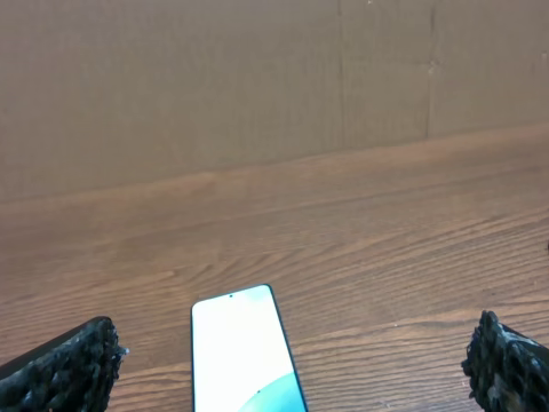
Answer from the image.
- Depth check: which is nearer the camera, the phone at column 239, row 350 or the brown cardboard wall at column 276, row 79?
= phone
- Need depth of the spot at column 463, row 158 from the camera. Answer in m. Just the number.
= 0.541
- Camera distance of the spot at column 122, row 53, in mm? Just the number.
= 540
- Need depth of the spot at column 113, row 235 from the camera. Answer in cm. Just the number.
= 49.1
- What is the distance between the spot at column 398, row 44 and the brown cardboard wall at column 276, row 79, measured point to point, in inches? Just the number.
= 7.7
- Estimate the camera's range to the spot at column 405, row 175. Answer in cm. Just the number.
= 52.0
